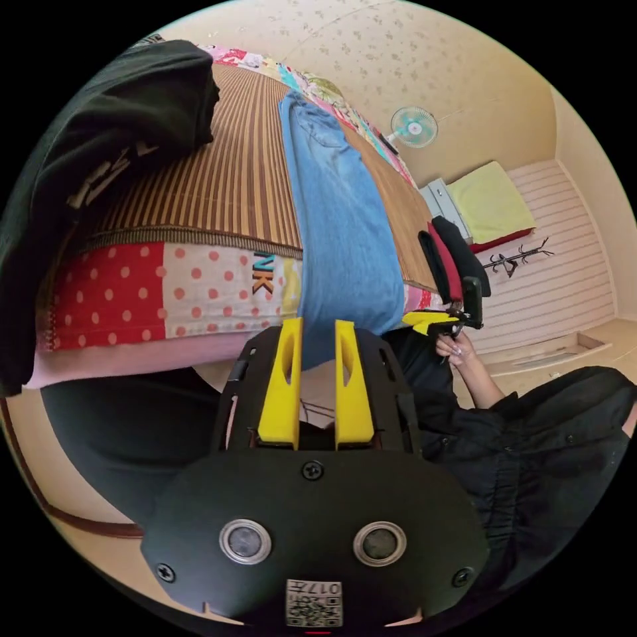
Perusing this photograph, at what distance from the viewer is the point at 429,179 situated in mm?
1799

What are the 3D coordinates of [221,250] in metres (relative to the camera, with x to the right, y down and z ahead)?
(-0.102, -0.077, 0.166)

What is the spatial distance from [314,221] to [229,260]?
0.148 metres

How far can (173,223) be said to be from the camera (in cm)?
13.0

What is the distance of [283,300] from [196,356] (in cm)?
12.1

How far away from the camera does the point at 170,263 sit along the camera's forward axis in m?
0.132

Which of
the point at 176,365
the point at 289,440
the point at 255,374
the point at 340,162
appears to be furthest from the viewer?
the point at 340,162

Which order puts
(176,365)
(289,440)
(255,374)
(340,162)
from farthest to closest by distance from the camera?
(340,162) → (176,365) → (255,374) → (289,440)

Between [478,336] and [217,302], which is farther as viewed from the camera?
[478,336]

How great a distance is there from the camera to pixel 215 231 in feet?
0.523

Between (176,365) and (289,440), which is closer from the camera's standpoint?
(289,440)

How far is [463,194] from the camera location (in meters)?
1.657

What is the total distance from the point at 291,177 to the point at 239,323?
0.243 meters

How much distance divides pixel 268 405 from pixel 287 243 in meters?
0.206

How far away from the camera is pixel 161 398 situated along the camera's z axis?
0.129m

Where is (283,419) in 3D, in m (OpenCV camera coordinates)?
(-0.015, 0.036, 0.067)

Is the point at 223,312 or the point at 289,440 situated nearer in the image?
the point at 289,440

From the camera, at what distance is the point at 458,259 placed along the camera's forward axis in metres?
0.687

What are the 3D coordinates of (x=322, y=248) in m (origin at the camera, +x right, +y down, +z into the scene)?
(0.001, -0.113, 0.260)

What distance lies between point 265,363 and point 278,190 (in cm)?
26.0

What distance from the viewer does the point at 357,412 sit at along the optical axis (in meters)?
0.070

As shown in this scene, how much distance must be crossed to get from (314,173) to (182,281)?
0.300 m

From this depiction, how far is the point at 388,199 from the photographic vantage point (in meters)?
0.569
